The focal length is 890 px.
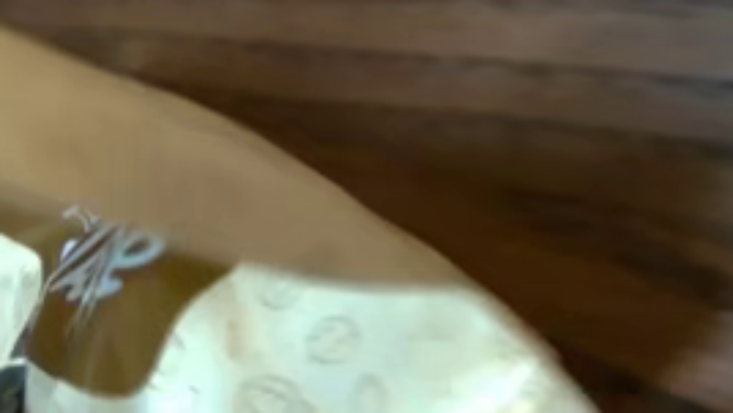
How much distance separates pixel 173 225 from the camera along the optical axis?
97mm

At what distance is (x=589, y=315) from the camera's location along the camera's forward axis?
10.2 centimetres

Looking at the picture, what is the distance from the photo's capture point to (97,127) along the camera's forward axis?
10.8 cm

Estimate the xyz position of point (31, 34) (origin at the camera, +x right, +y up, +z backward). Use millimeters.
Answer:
(-59, 30, -147)

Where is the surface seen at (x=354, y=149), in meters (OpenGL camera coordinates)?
(-0.002, 0.007, -0.115)

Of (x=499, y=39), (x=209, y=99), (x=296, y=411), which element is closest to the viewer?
(x=296, y=411)

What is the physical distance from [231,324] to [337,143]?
0.036m

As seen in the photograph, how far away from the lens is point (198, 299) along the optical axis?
0.295 feet

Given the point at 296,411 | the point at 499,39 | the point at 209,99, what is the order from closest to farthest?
the point at 296,411
the point at 499,39
the point at 209,99

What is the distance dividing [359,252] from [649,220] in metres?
0.030

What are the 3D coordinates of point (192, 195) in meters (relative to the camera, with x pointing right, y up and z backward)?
(-0.020, 0.001, -0.100)

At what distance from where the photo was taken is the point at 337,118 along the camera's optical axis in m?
0.115

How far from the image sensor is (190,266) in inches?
3.65

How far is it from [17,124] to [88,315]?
1.22 inches

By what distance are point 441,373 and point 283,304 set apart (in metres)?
0.016

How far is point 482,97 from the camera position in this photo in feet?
0.344

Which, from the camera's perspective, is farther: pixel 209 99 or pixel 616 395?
pixel 209 99

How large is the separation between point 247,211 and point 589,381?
4.1cm

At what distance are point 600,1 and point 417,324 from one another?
1.58 inches

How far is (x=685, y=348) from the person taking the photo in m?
0.097

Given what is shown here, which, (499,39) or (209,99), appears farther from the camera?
(209,99)

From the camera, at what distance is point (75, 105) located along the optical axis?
0.363ft
